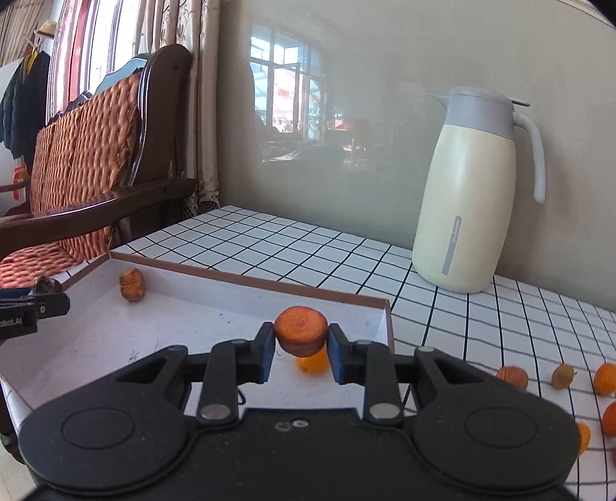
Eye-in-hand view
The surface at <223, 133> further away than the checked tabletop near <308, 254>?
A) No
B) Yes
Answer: B
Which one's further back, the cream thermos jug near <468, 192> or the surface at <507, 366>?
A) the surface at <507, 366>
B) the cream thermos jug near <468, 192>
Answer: B
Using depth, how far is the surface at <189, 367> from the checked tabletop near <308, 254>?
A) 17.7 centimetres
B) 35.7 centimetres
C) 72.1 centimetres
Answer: B
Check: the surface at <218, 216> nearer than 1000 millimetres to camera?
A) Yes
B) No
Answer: A
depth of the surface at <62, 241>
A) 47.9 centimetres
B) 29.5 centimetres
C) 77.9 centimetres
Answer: C
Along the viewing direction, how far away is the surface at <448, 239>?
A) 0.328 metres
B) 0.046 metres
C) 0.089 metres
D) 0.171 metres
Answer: A
